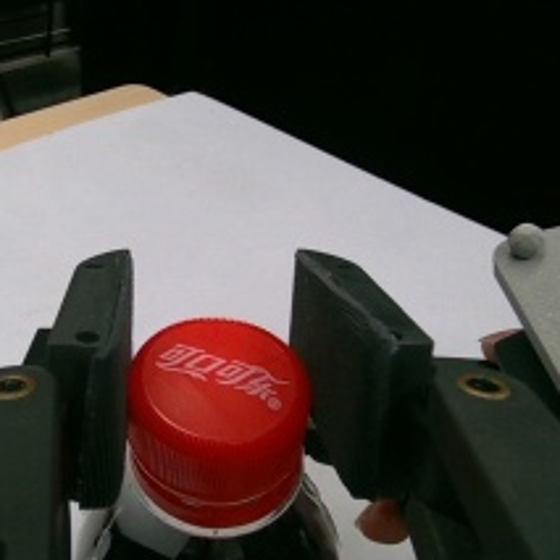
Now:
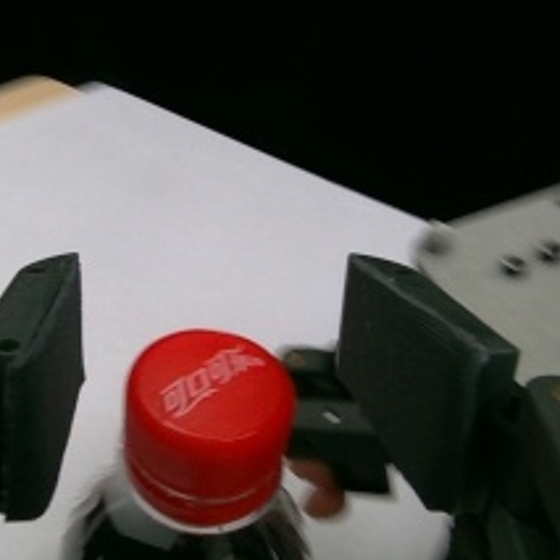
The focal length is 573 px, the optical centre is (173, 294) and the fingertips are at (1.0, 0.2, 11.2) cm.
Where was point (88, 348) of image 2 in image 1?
[136, 341]
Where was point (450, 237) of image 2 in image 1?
[540, 241]
